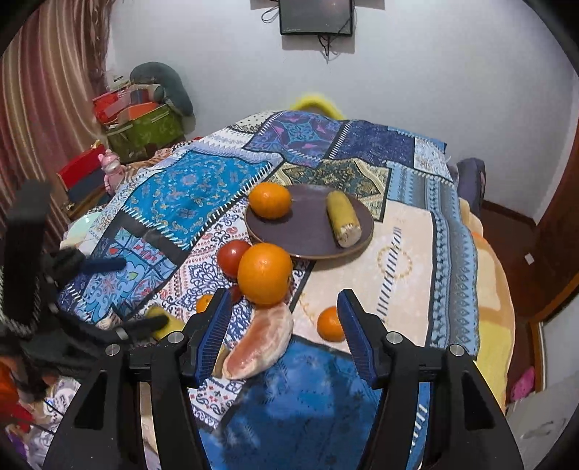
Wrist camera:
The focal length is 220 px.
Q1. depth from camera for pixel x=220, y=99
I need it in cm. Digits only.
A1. 128.0

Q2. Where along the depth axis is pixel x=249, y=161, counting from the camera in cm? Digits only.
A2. 48.8

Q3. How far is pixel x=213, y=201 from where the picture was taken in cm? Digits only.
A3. 39.2

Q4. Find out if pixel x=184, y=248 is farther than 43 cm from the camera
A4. no

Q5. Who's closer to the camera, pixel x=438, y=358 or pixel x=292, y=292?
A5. pixel x=438, y=358

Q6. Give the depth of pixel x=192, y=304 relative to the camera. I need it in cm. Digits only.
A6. 24.7

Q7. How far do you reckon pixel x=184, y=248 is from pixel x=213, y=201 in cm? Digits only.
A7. 11.2

